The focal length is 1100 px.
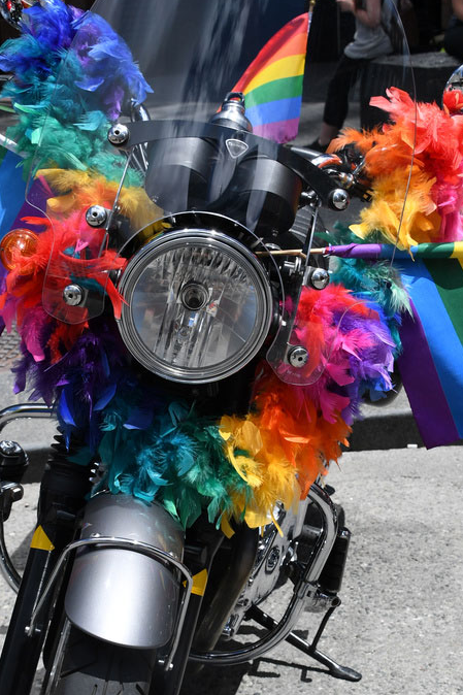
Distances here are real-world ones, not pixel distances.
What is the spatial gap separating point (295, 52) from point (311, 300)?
1.71 ft

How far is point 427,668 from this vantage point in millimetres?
3086

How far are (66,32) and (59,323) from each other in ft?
1.98

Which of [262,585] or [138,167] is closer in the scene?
[138,167]

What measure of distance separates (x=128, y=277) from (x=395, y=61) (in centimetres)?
79

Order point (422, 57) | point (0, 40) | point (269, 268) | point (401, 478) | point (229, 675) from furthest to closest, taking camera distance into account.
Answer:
point (0, 40), point (422, 57), point (401, 478), point (229, 675), point (269, 268)

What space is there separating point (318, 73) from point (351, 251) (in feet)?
1.19

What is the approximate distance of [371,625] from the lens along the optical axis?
10.9ft

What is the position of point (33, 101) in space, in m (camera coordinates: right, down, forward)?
(-0.41, -0.51, 2.30)

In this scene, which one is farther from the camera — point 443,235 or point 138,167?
point 443,235

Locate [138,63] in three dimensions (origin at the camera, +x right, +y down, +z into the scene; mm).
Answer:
(-190, -578, 2275)

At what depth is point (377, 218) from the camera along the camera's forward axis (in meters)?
2.35

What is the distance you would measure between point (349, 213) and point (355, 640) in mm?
1447

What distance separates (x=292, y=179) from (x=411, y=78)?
0.42 metres

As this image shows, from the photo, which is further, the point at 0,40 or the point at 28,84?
the point at 0,40

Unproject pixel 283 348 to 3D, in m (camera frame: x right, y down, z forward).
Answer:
(0.10, 0.00, 2.13)

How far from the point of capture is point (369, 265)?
2.37 meters

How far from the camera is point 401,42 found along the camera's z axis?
2.37 metres

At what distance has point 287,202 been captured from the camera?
213cm

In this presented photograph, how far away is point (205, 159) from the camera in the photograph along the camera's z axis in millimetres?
2100

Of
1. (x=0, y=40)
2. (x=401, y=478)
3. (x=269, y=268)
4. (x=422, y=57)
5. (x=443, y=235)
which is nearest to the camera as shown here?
(x=269, y=268)

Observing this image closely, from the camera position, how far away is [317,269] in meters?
2.11

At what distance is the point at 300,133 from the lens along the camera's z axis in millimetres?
2354
